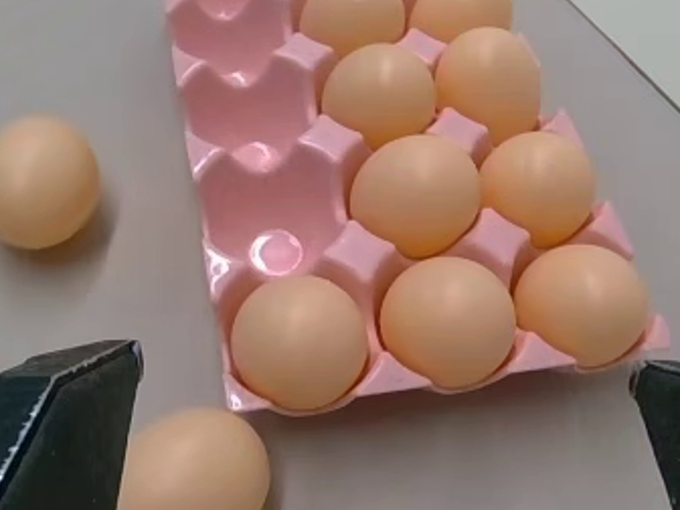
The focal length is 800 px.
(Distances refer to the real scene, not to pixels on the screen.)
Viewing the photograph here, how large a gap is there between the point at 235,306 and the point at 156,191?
0.083 m

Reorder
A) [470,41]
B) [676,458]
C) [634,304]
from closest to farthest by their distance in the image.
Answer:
[676,458] → [634,304] → [470,41]

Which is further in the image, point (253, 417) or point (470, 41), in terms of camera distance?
point (470, 41)

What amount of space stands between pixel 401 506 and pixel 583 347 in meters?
0.072

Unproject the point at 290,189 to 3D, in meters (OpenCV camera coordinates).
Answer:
(-0.017, -0.022, 0.274)

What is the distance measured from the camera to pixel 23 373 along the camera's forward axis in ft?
0.248

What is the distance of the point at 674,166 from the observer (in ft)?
1.110

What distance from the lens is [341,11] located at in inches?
12.18

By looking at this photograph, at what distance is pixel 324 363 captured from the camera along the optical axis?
0.213 metres

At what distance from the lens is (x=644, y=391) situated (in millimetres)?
99

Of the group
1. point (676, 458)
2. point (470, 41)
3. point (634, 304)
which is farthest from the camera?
point (470, 41)

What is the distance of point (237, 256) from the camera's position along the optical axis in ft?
0.855

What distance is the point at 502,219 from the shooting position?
26.2cm

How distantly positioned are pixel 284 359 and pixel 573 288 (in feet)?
0.291

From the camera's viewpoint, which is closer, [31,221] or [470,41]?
[31,221]

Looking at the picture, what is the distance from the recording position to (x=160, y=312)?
0.866ft

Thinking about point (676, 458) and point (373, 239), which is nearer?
point (676, 458)

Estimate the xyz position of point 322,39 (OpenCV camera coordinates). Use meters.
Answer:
(-0.007, -0.081, 0.310)

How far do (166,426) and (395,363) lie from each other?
0.065 meters

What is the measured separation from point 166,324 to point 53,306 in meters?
0.037

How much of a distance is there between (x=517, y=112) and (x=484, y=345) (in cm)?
10.7

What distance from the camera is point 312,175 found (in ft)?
0.892

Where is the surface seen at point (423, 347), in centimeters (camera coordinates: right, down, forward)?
(2.4, 2.6, 22.5)
